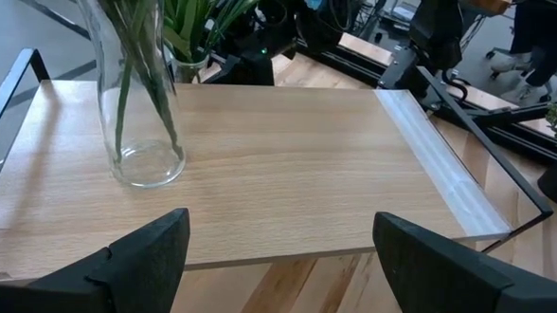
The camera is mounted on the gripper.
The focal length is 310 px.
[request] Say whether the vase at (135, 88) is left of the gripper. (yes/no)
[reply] yes
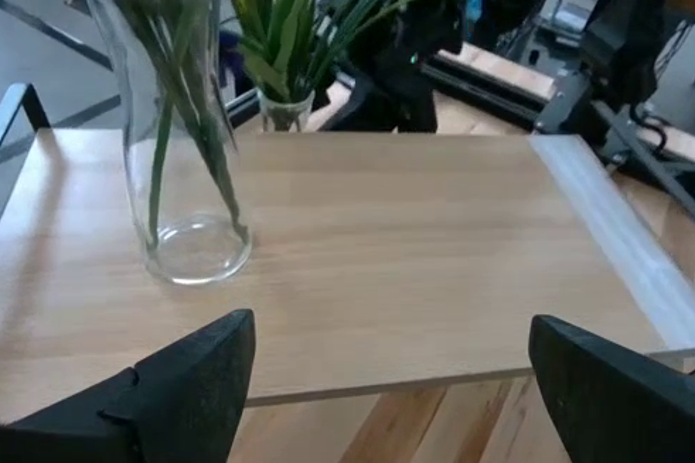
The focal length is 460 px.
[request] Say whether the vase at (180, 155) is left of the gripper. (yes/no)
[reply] yes
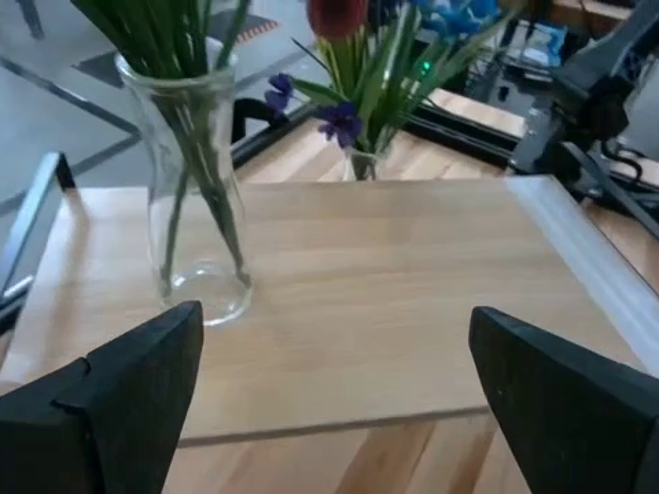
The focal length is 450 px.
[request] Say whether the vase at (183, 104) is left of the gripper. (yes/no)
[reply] yes
